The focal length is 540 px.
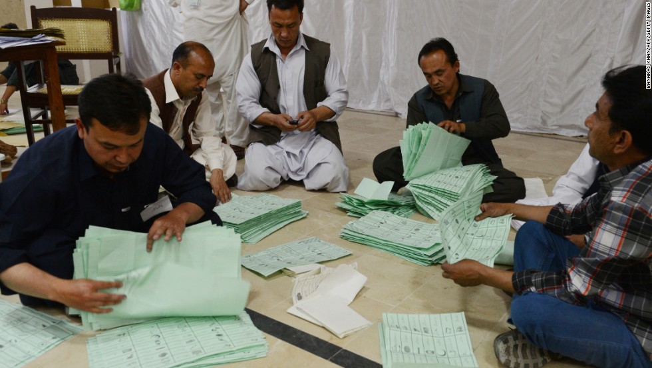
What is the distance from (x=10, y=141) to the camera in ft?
14.0

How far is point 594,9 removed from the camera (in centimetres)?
425

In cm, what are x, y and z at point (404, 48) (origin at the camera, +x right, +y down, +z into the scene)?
(78, -135, 538)

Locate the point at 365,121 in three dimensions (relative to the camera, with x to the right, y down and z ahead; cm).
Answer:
(39, -62, 538)

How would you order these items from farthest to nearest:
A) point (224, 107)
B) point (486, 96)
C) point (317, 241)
1. point (224, 107)
2. point (486, 96)
3. point (317, 241)

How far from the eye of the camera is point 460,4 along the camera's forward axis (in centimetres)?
488

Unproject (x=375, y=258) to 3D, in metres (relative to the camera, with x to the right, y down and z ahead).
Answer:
(0.21, 0.31, 2.26)

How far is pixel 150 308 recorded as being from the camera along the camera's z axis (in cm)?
157

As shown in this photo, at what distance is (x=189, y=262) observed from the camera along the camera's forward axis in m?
1.68

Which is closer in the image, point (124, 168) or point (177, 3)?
point (124, 168)

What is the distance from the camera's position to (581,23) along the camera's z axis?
4324mm

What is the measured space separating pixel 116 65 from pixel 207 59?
7.77 feet

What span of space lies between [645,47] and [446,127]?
2319mm

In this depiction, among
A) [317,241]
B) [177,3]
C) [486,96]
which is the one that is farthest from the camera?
[177,3]

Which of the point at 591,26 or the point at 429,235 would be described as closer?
the point at 429,235

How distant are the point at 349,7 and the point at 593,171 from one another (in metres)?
3.86

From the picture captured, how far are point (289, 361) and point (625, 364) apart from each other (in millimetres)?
885

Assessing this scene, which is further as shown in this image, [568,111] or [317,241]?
[568,111]

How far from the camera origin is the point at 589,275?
1.33 metres

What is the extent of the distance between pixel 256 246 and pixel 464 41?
11.1 feet

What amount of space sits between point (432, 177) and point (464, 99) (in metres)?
0.48

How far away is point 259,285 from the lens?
6.60 ft

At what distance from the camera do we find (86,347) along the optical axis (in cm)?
156
